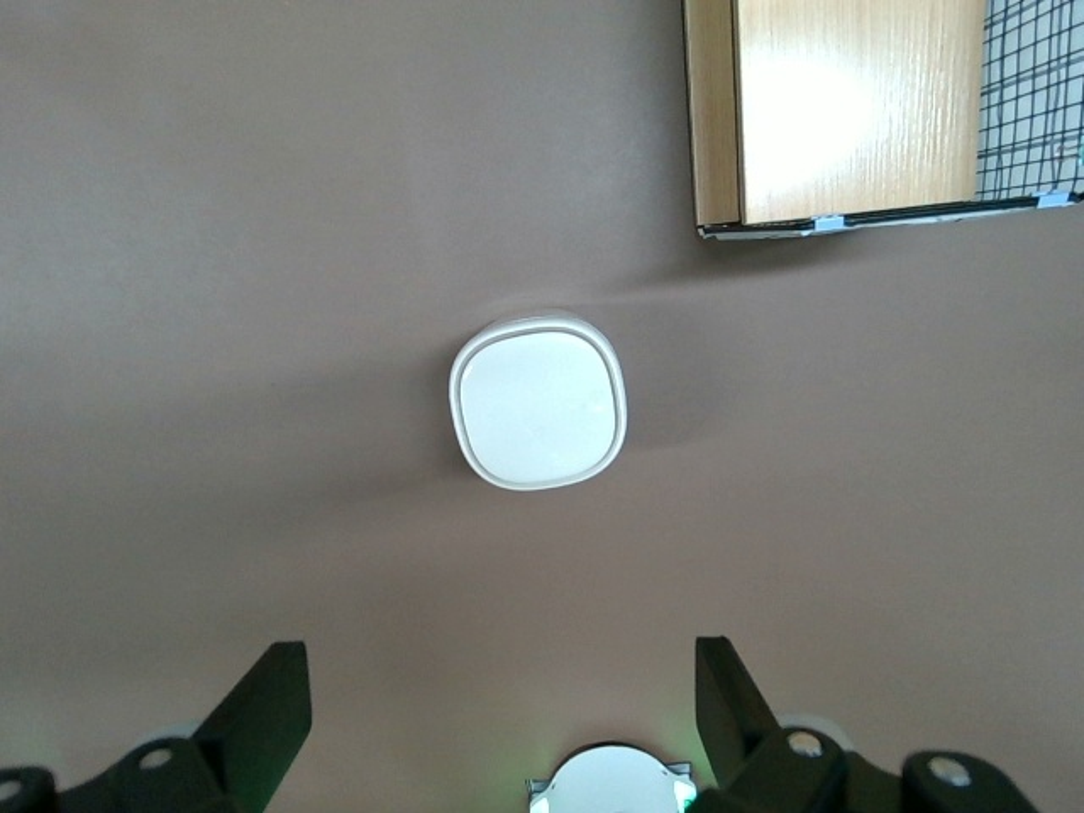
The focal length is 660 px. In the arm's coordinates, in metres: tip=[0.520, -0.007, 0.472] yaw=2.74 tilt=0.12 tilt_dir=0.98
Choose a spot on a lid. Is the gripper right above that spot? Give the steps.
Lid: pixel (536, 390)
Going straight down, the gripper lands at: (548, 364)
Offset right in the picture ~ -0.010 m
Offset up in the picture ~ -0.020 m
Picture right, in the arm's axes = (cos(yaw), sin(yaw)) = (cos(2.74), sin(2.74)) = (-0.920, 0.391)
Picture up, in the arm's axes = (-sin(yaw), cos(yaw)) = (-0.391, -0.920)
Move = offset right * picture right + offset up * picture up = -0.010 * (-0.920, 0.391) + (-0.020) * (-0.391, -0.920) = (0.017, 0.014) m
Goal = tip + move = (0.520, -0.007) + (0.017, 0.014) = (0.537, 0.007) m
Length of the move = sqrt(0.017**2 + 0.014**2) = 0.022 m
Lined up (within 0.02 m)? 0.022 >= 0.02, so no
